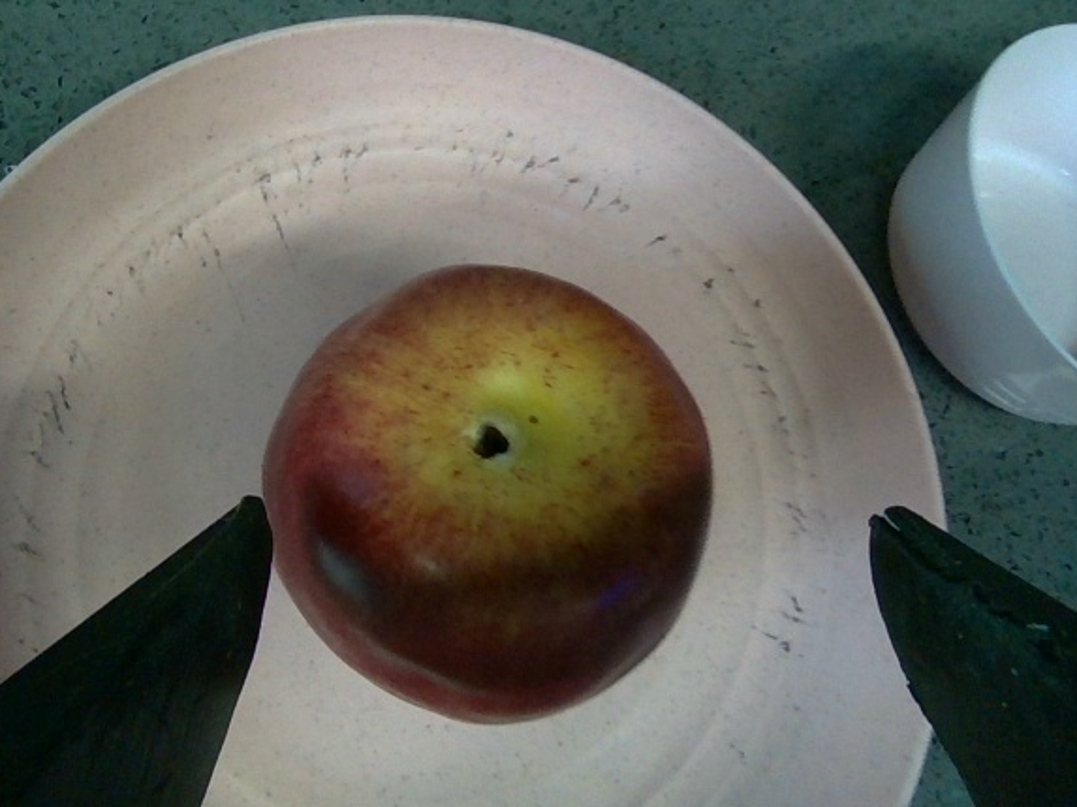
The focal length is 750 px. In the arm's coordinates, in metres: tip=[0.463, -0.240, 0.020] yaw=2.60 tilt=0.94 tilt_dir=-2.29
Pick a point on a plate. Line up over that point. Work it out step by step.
Plate: at (109, 333)
Where the gripper would land: (562, 531)
Gap right in the picture ≈ -0.081 m
Gap up in the picture ≈ 0.051 m
Picture right, in the arm's axes = (cos(yaw), sin(yaw)) = (cos(2.60), sin(2.60)) = (-0.857, 0.516)
Picture up, in the arm's axes = (-sin(yaw), cos(yaw)) = (-0.516, -0.857)
Move = gap right × picture right + gap up × picture up = -0.081 × (-0.857, 0.516) + 0.051 × (-0.516, -0.857) = (0.043, -0.086) m
New position = tip + move = (0.463, -0.240) + (0.043, -0.086) = (0.506, -0.326) m
Length of the move = √(0.043² + (-0.086)²) = 0.096 m
Already lined up (within 0.02 m)? 0.096 ≥ 0.02, so no
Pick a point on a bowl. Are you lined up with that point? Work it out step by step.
Bowl: at (1015, 343)
Where the gripper would land: (562, 531)
Gap right in the picture ≈ 0.131 m
Gap up in the picture ≈ 0.060 m
Picture right, in the arm's axes = (cos(yaw), sin(yaw)) = (cos(2.60), sin(2.60)) = (-0.857, 0.516)
Picture up, in the arm's axes = (-sin(yaw), cos(yaw)) = (-0.516, -0.857)
Move = gap right × picture right + gap up × picture up = 0.131 × (-0.857, 0.516) + 0.060 × (-0.516, -0.857) = (-0.143, 0.016) m
New position = tip + move = (0.463, -0.240) + (-0.143, 0.016) = (0.320, -0.224) m
Length of the move = √((-0.143)² + 0.016²) = 0.144 m
Lined up (within 0.02 m)? 0.144 ≥ 0.02, so no
